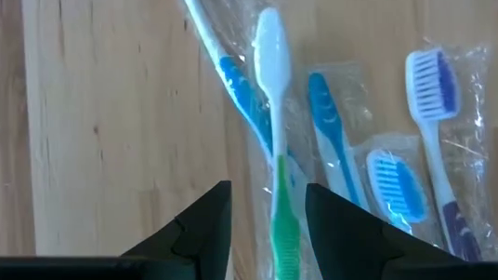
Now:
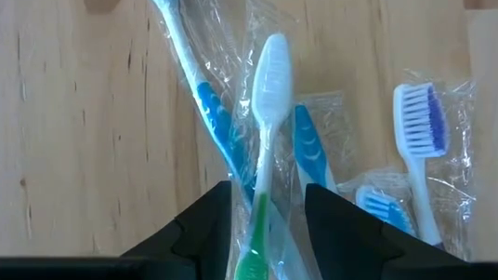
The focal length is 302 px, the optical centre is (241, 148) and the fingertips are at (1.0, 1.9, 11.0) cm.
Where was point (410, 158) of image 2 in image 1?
[421, 121]
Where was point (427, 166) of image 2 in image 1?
[441, 127]
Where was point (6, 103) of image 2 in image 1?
[82, 61]
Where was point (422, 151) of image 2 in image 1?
[433, 114]
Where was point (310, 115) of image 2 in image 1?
[327, 82]
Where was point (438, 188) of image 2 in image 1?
[450, 148]
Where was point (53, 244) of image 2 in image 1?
[120, 182]
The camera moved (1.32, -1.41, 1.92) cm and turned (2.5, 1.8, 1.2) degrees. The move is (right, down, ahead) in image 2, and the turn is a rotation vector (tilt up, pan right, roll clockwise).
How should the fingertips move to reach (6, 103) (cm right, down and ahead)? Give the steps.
Match in image 1: (82, 61)
Lens distortion: small
Corrected for the turn = (82, 61) rotated by (-2.5, -1.8, -1.2) degrees = (70, 77)
Shift in x = 70 - 6 = 64 px
Pixels from centre = 70 - 241 = -171 px
Depth = (focal length * move right - pixels from centre * move ahead) / shift = (302 * 1.32 - (-171) * 1.92) / 64 = (398.64 - (-328.32)) / 64 = 726.96 / 64 = 11.4 cm
Right of the camera = (x - centre x) * depth / focal length = (6 - 241) * 11.4 / 302 = -8.9 cm
Down from the camera = (y - centre y) * depth / focal length = (103 - 148) * 11.4 / 302 = -1.7 cm
From the fingertips = (right, down, depth) - fingertips = (-8.9, -1.7, 11.4) - (1.0, 1.9, 11.0) = (-9.9, -3.6, 0.4) cm
Between the fingers? no
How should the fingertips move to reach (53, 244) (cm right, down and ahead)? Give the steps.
Match in image 1: (120, 182)
Lens distortion: small
Corrected for the turn = (120, 182) rotated by (-2.5, -1.8, -1.2) degrees = (109, 199)
Shift in x = 109 - 53 = 56 px
Pixels from centre = 109 - 241 = -132 px
Depth = (focal length * move right - pixels from centre * move ahead) / shift = (302 * 1.32 - (-132) * 1.92) / 56 = (398.64 - (-253.44)) / 56 = 652.08 / 56 = 11.6 cm
Right of the camera = (x - centre x) * depth / focal length = (53 - 241) * 11.6 / 302 = -7.2 cm
Down from the camera = (y - centre y) * depth / focal length = (244 - 148) * 11.6 / 302 = 3.7 cm
From the fingertips = (right, down, depth) - fingertips = (-7.2, 3.7, 11.6) - (1.0, 1.9, 11.0) = (-8.2, 1.8, 0.6) cm
Between the fingers? no
